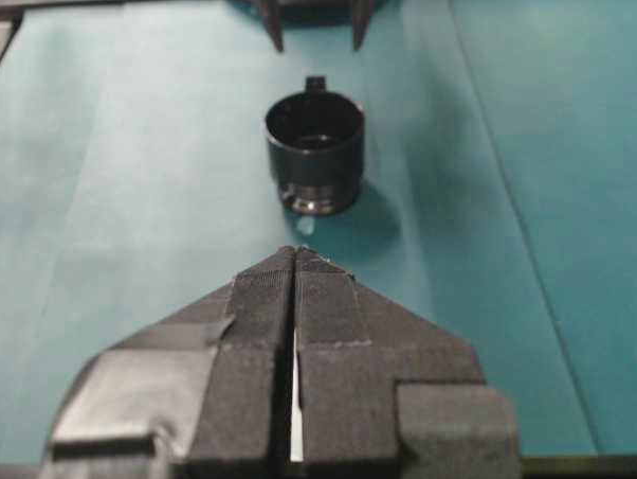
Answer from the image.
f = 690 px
Operator: The spot at pixel (535, 304) nearer to the lens than the spot at pixel (534, 109)? (yes/no)
Robot: Yes
Operator: The spot at pixel (257, 312) nearer to the lens than the spot at pixel (163, 37)? (yes/no)
Robot: Yes
Operator: The spot at pixel (109, 197) nearer to the lens than the spot at pixel (468, 268)? (yes/no)
Robot: No
